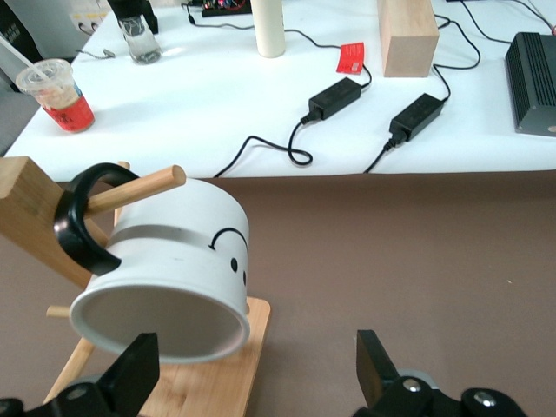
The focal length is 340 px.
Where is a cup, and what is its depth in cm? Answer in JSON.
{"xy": [168, 278], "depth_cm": 15.8}
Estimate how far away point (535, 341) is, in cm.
40.1
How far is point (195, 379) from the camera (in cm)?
39.9
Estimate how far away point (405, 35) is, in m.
0.656
